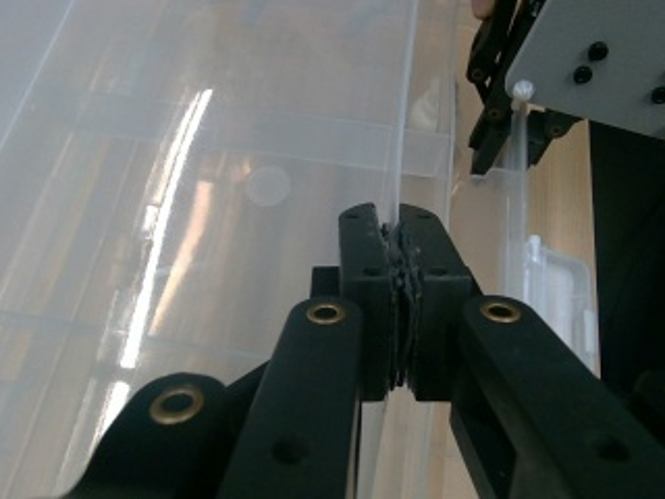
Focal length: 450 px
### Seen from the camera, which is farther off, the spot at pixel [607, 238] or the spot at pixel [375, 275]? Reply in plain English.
Looks like the spot at pixel [607, 238].

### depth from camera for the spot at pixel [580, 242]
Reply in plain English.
Roughly 11.4 in from the viewpoint.

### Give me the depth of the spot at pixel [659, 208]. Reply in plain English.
The spot at pixel [659, 208] sits about 13.7 in away.

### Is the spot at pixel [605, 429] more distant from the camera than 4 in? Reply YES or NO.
NO

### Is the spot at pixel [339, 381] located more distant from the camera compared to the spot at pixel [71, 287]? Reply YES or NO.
NO

